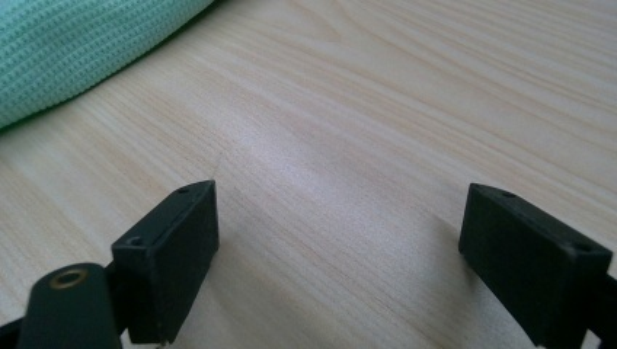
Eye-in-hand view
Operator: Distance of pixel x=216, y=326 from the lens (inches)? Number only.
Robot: 3.6
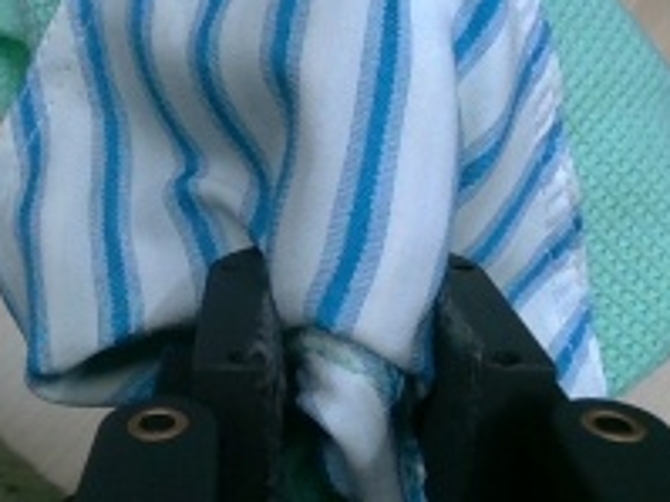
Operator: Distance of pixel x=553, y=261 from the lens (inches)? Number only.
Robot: 3.9
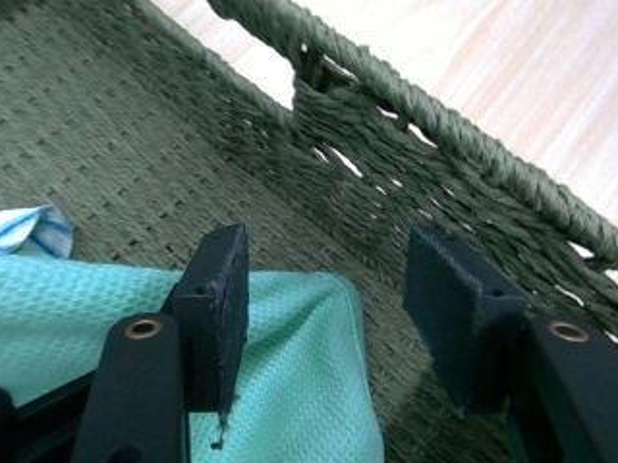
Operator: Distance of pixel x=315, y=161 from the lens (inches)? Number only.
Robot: 6.1
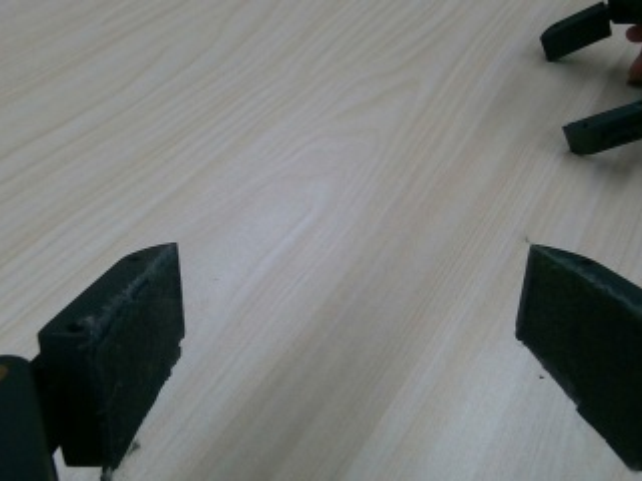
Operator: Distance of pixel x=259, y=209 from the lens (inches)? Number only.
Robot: 8.6
